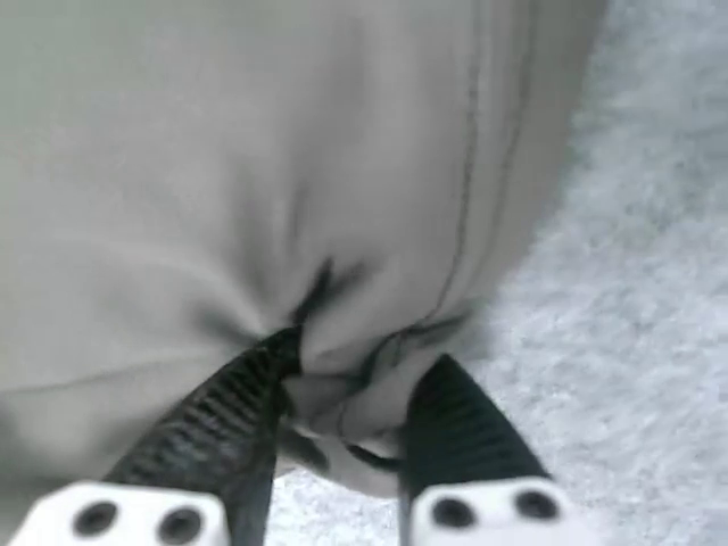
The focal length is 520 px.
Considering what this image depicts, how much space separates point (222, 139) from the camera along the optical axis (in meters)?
0.110

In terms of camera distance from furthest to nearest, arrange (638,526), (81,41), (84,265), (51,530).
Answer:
(638,526), (84,265), (81,41), (51,530)

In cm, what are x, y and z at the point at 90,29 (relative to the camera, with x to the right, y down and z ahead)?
(-5.2, -4.7, 10.1)

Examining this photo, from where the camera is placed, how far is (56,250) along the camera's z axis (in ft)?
0.409

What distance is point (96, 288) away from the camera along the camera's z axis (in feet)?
0.421

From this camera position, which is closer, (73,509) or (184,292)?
(73,509)

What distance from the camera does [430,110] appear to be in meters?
0.102

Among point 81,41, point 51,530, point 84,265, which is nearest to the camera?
point 51,530

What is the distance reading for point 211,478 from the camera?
8.4cm

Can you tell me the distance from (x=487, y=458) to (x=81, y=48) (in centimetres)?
10.9

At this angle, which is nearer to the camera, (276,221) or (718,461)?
(276,221)

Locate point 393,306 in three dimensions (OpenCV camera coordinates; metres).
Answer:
(0.008, 0.009, 0.114)

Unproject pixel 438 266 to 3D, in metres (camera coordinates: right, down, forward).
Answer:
(0.018, 0.000, 0.114)

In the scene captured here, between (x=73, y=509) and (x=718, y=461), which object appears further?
(x=718, y=461)

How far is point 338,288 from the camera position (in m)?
0.117

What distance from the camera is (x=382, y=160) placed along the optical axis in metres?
0.106

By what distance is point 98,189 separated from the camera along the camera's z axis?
11.8 cm

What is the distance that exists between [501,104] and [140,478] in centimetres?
9.1

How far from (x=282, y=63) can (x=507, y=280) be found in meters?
0.065

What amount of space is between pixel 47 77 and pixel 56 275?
0.047 m

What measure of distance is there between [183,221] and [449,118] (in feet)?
0.208

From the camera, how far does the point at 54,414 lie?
148 mm

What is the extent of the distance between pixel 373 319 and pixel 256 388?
29 mm
